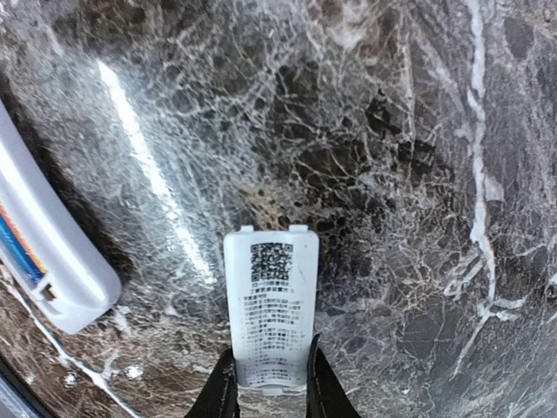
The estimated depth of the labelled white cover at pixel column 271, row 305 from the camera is 77 mm.
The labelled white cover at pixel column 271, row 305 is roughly 24 mm across.
